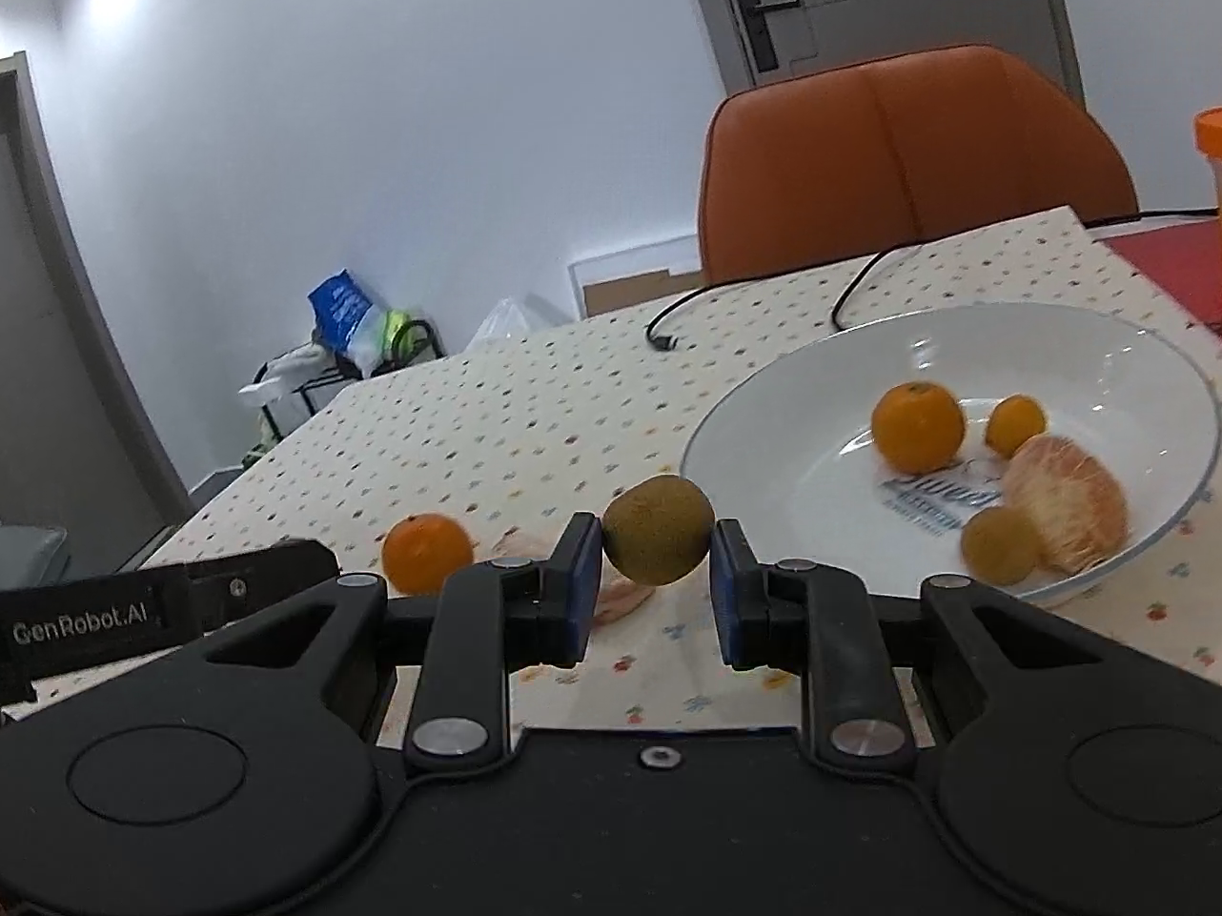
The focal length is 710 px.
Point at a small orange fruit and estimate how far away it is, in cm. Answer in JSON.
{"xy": [918, 417], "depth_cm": 26.7}
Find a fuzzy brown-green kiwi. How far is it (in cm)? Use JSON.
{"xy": [659, 525], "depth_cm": 12.6}
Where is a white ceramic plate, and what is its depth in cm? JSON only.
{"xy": [785, 461], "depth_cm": 30.0}
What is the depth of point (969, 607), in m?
0.080
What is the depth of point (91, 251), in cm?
208.8
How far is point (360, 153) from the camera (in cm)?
188.1
